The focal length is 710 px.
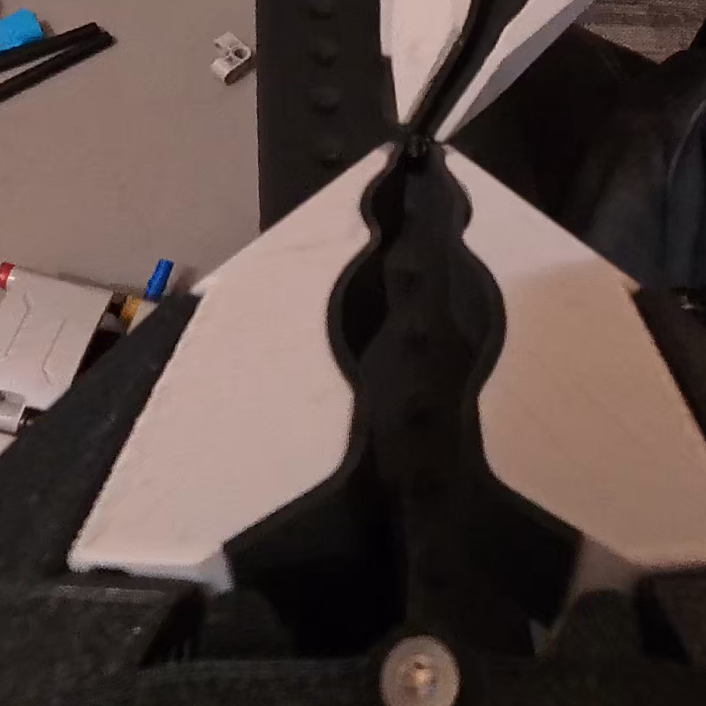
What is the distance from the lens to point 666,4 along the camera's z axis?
1226 mm

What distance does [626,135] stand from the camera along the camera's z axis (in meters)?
0.326

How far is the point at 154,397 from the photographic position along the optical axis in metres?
0.084

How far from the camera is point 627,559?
0.066 meters

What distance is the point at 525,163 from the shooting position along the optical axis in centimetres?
24.4

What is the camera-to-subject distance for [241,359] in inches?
3.46

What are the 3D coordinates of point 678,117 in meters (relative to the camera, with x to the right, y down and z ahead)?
(0.161, -0.116, 0.317)

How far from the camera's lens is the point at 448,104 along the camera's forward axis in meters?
0.144

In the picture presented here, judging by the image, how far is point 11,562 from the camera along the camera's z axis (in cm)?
7.1

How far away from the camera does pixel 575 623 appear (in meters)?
0.062
